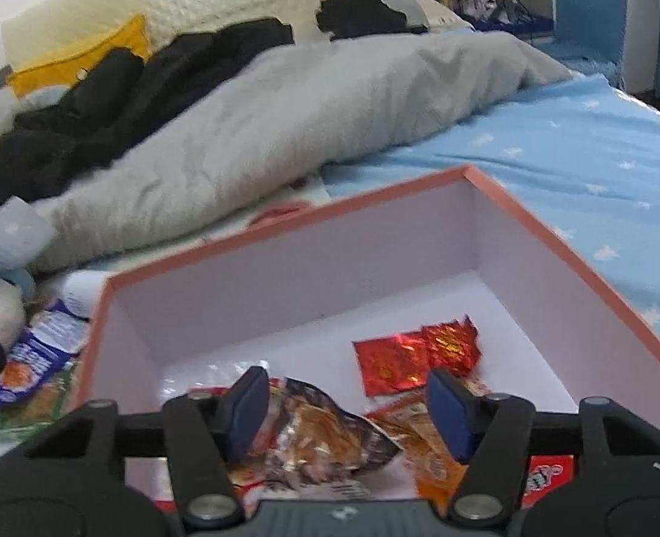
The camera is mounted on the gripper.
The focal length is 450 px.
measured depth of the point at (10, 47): 1447 mm
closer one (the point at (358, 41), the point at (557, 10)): The point at (358, 41)
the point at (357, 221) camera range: 377 mm
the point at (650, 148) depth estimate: 534 mm
